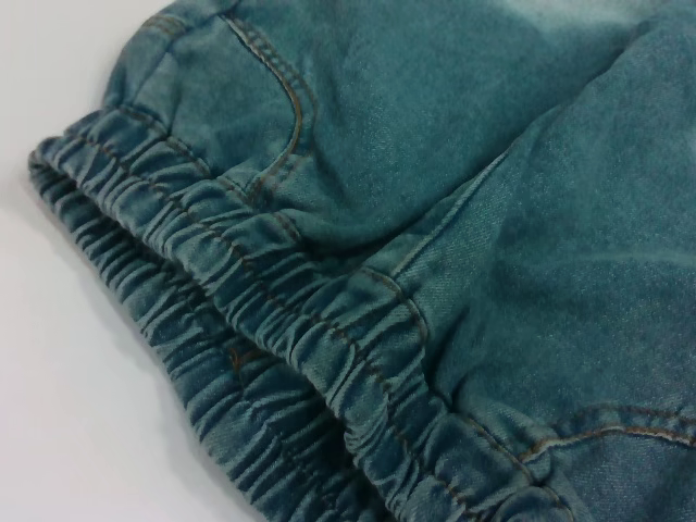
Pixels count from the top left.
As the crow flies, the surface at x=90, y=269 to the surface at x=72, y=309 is 17 mm.
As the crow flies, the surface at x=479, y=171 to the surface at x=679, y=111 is 98 mm.
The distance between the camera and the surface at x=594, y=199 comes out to 279 mm.
